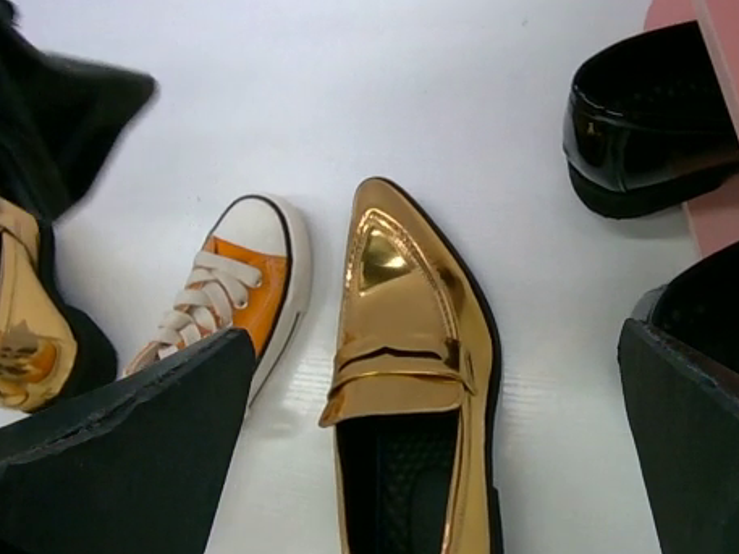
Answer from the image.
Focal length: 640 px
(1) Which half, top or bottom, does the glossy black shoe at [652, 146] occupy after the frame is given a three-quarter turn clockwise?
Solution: top
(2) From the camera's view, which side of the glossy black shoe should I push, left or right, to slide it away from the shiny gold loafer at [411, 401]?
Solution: left
